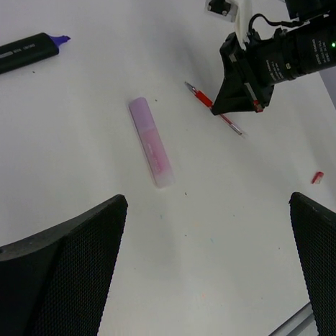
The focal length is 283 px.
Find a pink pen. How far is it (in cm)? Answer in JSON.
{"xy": [149, 143], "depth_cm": 34.6}
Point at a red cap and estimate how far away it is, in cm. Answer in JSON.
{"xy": [318, 177], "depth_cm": 57.4}
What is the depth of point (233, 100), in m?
0.42
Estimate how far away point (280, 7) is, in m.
0.79
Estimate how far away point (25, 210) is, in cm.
25.4
